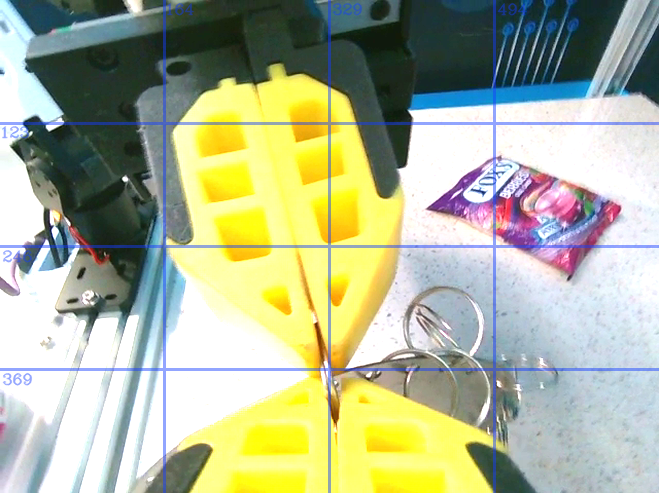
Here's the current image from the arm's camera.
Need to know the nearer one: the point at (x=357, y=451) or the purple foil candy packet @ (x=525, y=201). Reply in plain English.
Of the point at (x=357, y=451) and the purple foil candy packet @ (x=525, y=201), the lower depth value goes to the point at (x=357, y=451).

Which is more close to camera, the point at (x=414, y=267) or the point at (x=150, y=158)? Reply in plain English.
Weighing the point at (x=414, y=267) against the point at (x=150, y=158) for camera distance, the nearer is the point at (x=150, y=158).

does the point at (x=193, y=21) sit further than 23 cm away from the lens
no

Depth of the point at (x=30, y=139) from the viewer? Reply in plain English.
As far as I can tell, the point at (x=30, y=139) is 31.8 cm from the camera.

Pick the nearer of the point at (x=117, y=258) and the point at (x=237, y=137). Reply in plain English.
Looking at the point at (x=117, y=258) and the point at (x=237, y=137), the camera sits closer to the point at (x=237, y=137).

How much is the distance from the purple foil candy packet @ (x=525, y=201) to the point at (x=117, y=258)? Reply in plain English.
The purple foil candy packet @ (x=525, y=201) and the point at (x=117, y=258) are 43.3 cm apart.

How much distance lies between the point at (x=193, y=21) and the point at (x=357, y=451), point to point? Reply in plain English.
In the real scene, the point at (x=193, y=21) and the point at (x=357, y=451) are separated by 10.1 cm, point to point.

